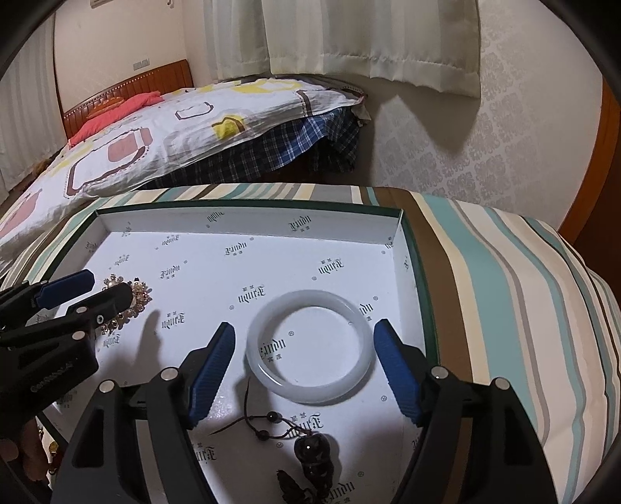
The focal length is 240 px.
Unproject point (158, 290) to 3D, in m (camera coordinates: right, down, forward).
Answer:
(-0.114, 0.019, 0.162)

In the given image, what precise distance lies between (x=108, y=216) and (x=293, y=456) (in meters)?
0.29

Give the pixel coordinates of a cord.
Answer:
(291, 425)

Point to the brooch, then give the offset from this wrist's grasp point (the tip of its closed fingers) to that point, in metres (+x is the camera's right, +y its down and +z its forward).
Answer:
(137, 298), offset (-0.132, -0.011, 0.026)

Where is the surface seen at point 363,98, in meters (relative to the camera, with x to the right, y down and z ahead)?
(0.193, -0.532, 0.601)

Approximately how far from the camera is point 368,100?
0.63 meters

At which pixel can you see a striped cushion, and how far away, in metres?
[504, 279], 0.146 metres

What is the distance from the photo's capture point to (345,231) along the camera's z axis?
180mm

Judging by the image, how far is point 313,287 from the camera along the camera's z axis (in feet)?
0.52

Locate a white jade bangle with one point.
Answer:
(309, 352)

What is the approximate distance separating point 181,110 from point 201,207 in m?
0.61

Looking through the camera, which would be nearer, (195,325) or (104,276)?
(195,325)

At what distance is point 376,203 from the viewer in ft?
0.79

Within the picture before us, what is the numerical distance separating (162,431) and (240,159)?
0.65 metres

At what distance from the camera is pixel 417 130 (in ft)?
1.86

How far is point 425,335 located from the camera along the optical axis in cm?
10.4

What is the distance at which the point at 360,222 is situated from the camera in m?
0.17

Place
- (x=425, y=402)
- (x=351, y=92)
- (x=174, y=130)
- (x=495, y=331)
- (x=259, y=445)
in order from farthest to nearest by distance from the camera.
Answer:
(x=351, y=92), (x=174, y=130), (x=495, y=331), (x=259, y=445), (x=425, y=402)

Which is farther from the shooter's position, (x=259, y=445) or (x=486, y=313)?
(x=486, y=313)

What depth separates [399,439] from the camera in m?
0.09

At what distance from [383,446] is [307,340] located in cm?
7.6
